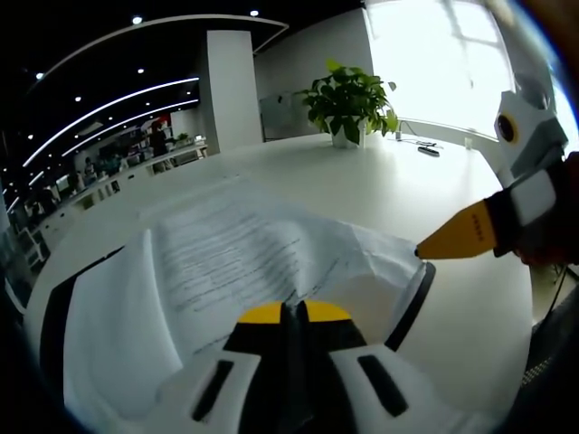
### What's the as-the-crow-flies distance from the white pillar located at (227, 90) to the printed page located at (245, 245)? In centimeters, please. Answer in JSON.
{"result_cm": 285.4}

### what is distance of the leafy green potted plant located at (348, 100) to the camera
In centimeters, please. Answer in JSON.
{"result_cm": 53.7}

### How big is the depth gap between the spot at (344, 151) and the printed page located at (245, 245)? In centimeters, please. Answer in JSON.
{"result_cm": 43.6}

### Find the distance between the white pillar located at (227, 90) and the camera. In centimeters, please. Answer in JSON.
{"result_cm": 218.8}

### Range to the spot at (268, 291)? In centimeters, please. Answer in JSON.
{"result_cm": 13.1}

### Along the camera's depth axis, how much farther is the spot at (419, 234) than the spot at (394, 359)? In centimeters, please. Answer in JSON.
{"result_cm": 13.6}

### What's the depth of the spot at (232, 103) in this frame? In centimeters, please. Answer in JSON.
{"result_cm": 231.3}

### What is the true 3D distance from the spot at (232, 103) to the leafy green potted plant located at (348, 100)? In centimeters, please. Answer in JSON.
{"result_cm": 241.5}

